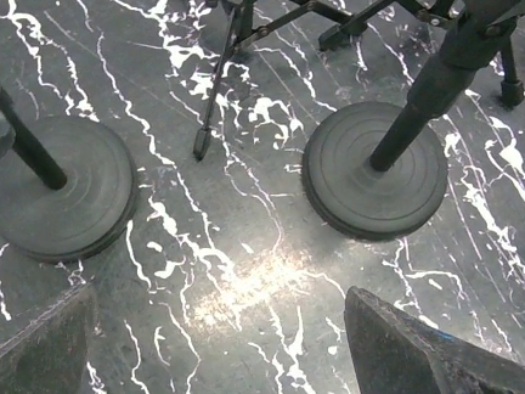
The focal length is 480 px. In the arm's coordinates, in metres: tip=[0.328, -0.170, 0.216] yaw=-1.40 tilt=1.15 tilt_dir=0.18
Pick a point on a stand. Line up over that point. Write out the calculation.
Stand: at (62, 190)
Going straight down, the gripper lands at: (221, 340)
Offset right in the image: about -0.118 m
Offset up in the image: about 0.106 m
Image right, in the arm's axes = (cos(yaw), sin(yaw)) = (cos(-1.40), sin(-1.40)) = (0.170, -0.985)
Image up, in the arm's axes = (-sin(yaw), cos(yaw)) = (0.985, 0.170)
Move = offset right * image right + offset up * image up = -0.118 * (0.170, -0.985) + 0.106 * (0.985, 0.170) = (0.084, 0.134) m
Target = tip + move = (0.328, -0.170) + (0.084, 0.134) = (0.412, -0.036) m
Length of the move = sqrt(0.084^2 + 0.134^2) = 0.158 m
Lined up before the move (within 0.02 m)? 0.158 >= 0.02, so no
